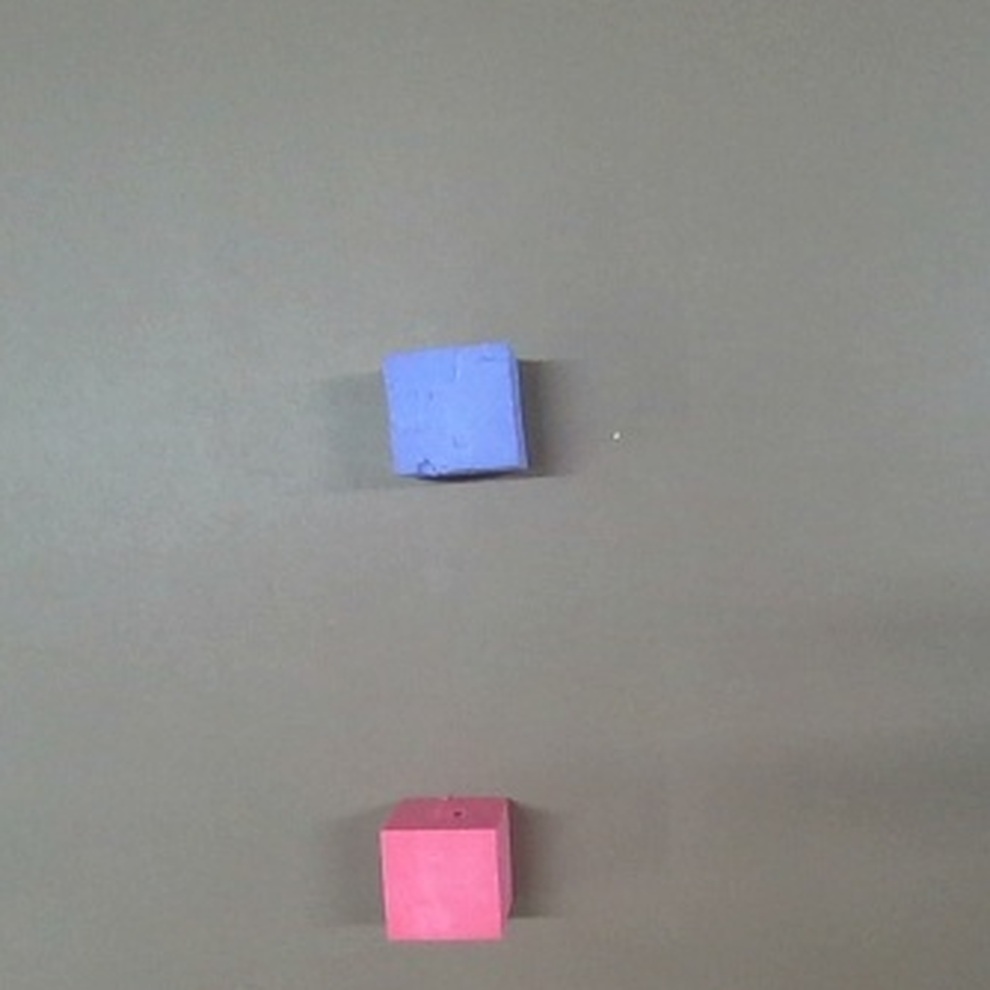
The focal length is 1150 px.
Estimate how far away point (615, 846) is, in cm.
64.6
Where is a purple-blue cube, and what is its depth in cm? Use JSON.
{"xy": [452, 413], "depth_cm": 55.7}
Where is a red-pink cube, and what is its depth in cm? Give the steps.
Location: (449, 869)
Opposite edges: (447, 798), (447, 941)
Size in pixels = 941 - 798 = 143 px
Actual size: about 7.6 cm
Depth = focal length * actual size / size in pixels = 1150 * 7.6 / 143 = 61.1 cm
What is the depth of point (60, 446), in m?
0.624
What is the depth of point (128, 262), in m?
0.609
